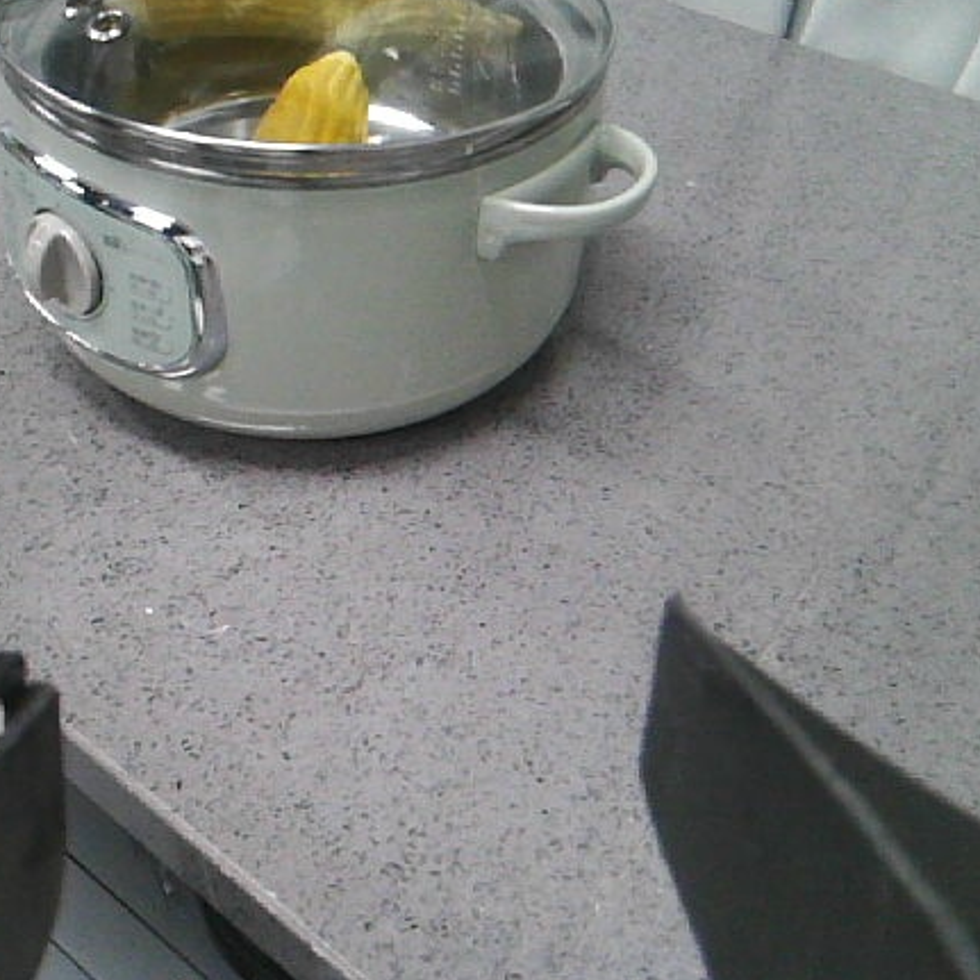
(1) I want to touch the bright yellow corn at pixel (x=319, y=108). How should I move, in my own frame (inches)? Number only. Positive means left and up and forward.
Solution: (0.3, 1.0, 16.0)
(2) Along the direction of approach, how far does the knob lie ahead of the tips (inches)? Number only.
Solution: 11.7
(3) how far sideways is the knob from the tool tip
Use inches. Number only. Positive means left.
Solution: 3.9
